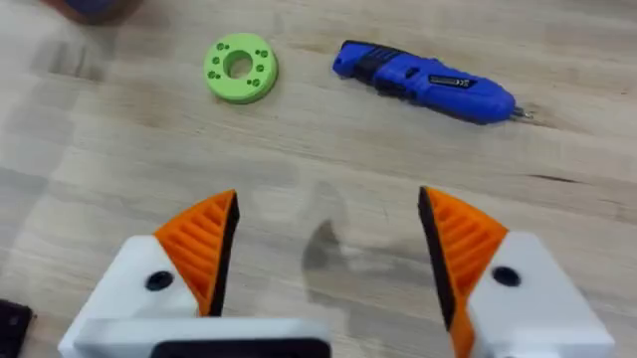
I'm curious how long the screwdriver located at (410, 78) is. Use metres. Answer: 0.23 m
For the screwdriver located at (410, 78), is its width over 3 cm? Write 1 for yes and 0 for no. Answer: 1
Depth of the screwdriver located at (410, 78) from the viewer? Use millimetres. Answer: 400 mm
